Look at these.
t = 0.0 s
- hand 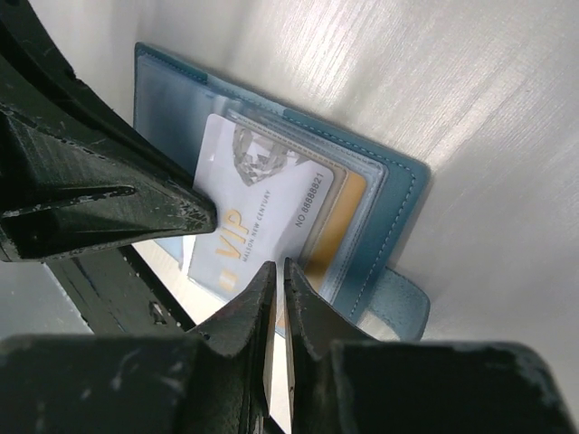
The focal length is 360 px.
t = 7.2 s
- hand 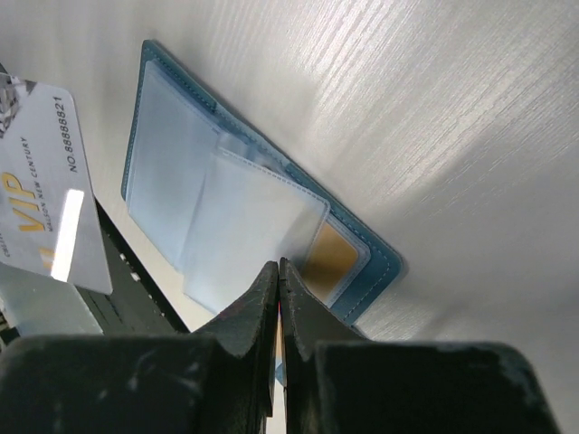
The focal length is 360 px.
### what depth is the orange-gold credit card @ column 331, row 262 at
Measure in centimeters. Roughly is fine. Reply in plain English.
Roughly 13 cm from the viewpoint.

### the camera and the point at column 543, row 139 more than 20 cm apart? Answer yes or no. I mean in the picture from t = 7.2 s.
No.

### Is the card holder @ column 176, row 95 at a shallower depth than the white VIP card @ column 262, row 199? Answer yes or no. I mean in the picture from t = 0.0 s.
No.

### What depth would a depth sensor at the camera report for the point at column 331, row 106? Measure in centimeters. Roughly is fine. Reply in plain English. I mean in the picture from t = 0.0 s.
13 cm or so.

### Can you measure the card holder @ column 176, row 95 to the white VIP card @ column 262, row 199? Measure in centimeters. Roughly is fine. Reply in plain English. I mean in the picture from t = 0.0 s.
~7 cm

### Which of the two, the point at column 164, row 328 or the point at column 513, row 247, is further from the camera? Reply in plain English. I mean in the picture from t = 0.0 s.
That would be the point at column 164, row 328.

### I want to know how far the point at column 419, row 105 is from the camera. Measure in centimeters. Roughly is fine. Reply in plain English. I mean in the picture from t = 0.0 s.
Roughly 11 cm.

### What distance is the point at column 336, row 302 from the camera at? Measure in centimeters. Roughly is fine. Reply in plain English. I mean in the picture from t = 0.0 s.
The camera is 14 cm from the point at column 336, row 302.

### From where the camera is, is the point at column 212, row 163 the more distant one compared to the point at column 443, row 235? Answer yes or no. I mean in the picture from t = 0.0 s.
Yes.

